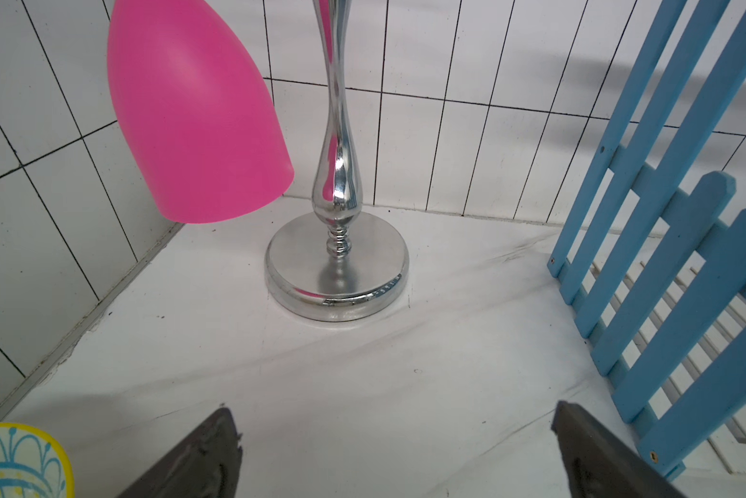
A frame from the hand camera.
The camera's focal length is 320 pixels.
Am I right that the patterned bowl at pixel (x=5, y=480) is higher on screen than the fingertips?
no
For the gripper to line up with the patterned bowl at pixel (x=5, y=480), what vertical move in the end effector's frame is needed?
3.2 inches down
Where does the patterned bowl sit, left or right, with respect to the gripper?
left
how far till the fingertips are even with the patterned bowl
1.0 inches
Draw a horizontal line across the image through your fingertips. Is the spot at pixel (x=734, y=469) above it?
no
